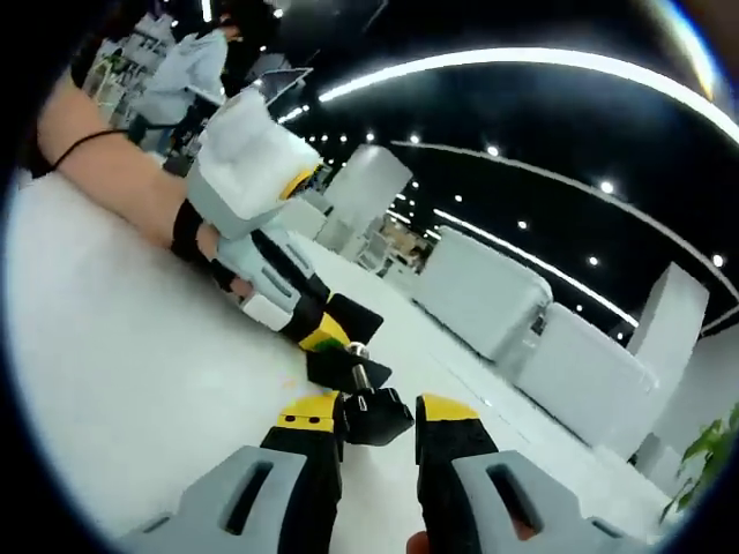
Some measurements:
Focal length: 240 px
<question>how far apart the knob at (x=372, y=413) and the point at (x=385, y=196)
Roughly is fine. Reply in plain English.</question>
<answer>About 4526 mm, straight-line.</answer>
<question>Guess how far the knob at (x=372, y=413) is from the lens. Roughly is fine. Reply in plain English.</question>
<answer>Its depth is about 102 mm.</answer>
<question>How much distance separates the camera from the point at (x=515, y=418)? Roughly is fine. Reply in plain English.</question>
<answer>I'd estimate 305 mm.</answer>
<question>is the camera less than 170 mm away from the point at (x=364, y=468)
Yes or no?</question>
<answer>yes</answer>
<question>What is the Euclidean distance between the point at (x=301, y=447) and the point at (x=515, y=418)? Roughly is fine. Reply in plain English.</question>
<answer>I get 386 mm.</answer>
